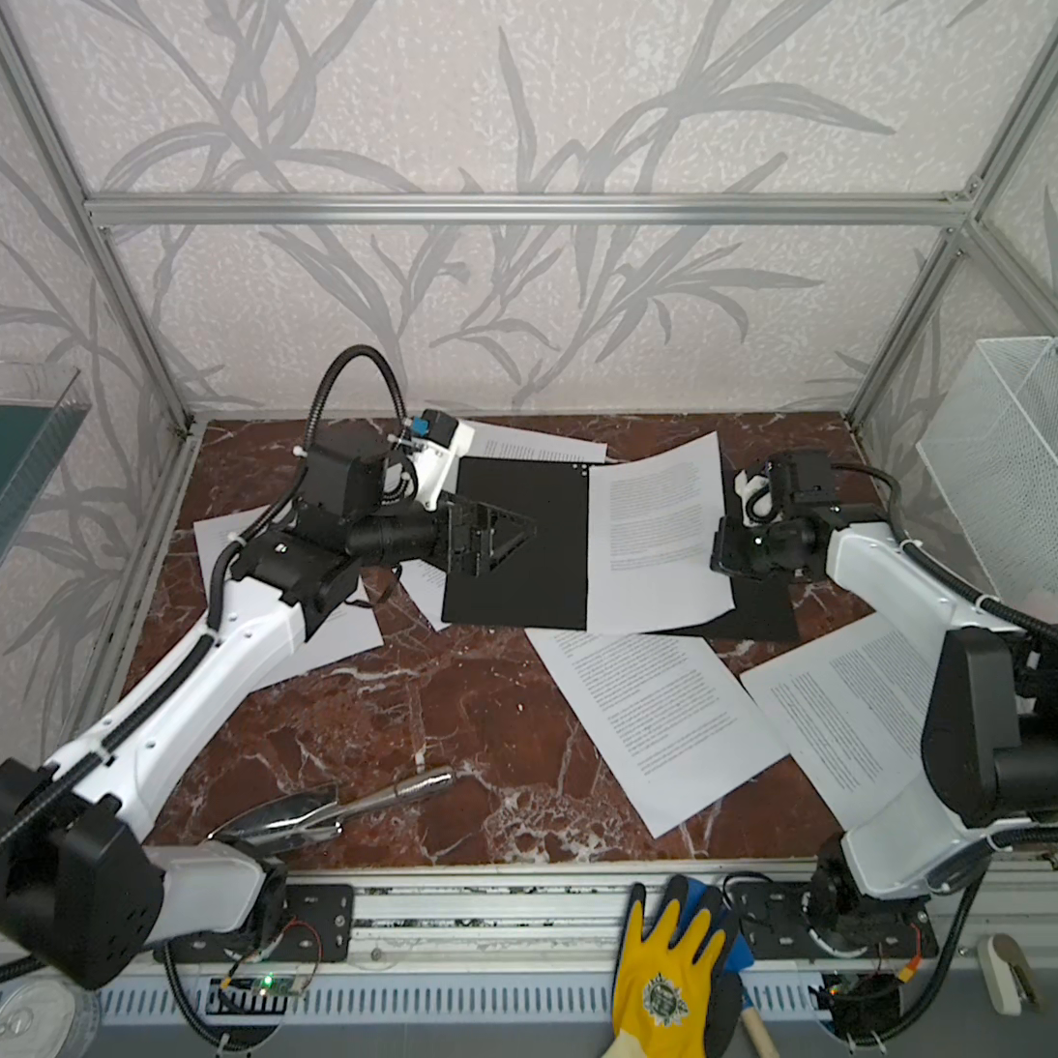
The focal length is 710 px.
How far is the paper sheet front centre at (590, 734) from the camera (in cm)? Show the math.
Opposite edges: (525, 630), (655, 839)
True size ≈ 29.4 cm
Size in the image = sqrt((655 - 525)^2 + (839 - 630)^2) = 246 px
Depth = focal length * true size / size in the image = 710 * 29.4 / 246 = 84.9 cm
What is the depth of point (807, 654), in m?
0.964
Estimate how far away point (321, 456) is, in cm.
58.0
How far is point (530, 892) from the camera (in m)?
0.787
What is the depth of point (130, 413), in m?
1.126
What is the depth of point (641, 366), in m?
1.213
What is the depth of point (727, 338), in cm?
116.9
